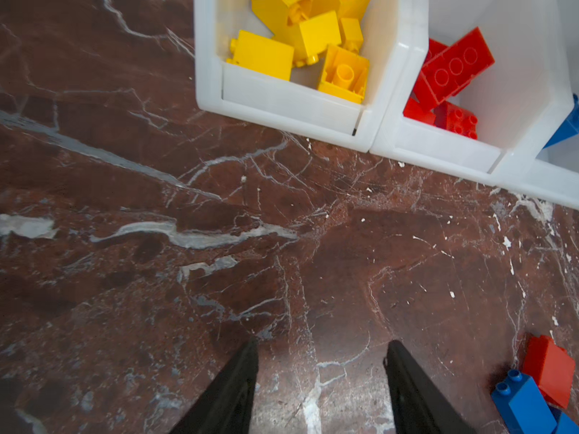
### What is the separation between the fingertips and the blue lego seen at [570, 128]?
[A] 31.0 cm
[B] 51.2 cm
A

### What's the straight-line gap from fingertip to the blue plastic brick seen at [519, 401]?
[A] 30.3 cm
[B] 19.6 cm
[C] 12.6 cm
B

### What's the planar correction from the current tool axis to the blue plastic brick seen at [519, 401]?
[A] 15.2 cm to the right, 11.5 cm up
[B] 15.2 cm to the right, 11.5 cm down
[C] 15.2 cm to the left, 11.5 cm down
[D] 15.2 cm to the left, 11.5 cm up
B

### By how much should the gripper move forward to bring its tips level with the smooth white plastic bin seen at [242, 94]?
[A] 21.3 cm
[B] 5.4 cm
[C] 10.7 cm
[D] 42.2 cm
C

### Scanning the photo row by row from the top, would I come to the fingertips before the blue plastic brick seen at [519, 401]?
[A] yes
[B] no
A

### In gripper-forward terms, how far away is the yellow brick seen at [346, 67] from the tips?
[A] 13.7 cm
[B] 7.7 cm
A

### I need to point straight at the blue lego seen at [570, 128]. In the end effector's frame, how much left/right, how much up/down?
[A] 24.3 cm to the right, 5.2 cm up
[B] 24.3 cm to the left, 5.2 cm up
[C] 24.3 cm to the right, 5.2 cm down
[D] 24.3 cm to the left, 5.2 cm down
A

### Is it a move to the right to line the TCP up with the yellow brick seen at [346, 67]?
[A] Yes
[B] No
A

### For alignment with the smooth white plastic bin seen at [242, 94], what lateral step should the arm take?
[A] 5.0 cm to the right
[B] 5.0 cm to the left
B

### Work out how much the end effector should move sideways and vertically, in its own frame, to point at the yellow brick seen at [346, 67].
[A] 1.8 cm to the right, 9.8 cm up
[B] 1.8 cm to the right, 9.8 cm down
A

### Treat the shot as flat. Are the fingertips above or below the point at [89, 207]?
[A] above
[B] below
B

